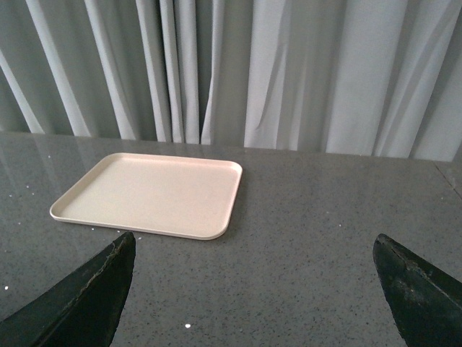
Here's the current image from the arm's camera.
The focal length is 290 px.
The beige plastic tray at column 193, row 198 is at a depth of 52.3 centimeters.
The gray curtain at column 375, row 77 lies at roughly 53.5 centimeters from the camera.
